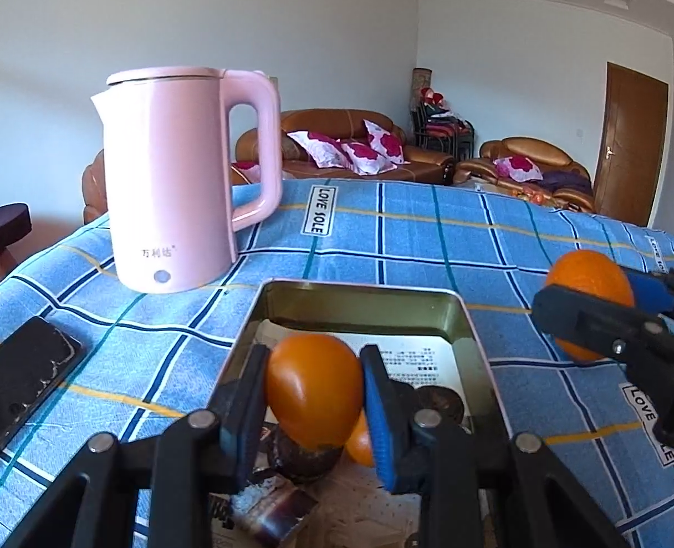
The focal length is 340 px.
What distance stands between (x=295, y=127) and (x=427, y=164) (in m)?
1.407

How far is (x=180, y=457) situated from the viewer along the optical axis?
6.0 cm

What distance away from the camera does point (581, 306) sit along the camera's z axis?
9.5 cm

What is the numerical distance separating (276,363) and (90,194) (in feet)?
5.966

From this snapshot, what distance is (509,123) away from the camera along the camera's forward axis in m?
3.558

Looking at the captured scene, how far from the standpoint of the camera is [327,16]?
2.590 metres

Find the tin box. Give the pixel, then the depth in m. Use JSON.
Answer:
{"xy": [441, 309], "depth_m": 0.256}

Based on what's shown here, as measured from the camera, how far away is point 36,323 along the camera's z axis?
0.673 ft

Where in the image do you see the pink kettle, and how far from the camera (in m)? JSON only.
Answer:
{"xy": [183, 179], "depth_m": 0.277}

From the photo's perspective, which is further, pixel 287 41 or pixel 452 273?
pixel 287 41

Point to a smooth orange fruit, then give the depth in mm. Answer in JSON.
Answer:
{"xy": [315, 395], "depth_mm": 97}

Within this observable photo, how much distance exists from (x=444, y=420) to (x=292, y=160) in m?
2.421

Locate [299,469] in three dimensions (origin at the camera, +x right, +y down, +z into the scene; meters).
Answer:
(-0.017, 0.095, 0.145)

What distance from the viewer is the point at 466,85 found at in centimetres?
370.2

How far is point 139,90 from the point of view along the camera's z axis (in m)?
0.222

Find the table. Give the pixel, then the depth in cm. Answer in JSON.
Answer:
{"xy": [435, 234], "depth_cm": 41.3}

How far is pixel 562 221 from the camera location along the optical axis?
443 mm

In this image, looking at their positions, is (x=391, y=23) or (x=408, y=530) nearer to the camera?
(x=408, y=530)

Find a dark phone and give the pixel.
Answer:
[6, 392]

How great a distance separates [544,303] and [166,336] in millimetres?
251

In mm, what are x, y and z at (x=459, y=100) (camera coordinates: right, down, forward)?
(1648, -2262, 3829)

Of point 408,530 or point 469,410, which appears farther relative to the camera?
point 469,410
